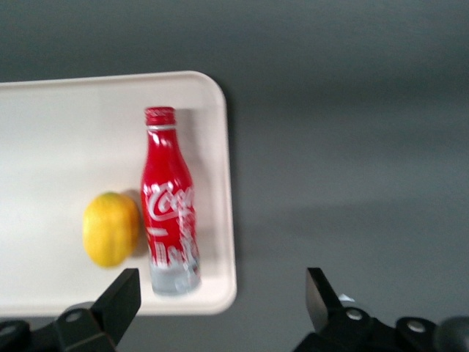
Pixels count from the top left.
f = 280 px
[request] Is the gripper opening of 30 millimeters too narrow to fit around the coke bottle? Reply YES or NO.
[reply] YES
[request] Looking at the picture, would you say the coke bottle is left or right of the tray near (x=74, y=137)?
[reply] right
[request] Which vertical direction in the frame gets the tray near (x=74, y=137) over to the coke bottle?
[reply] down
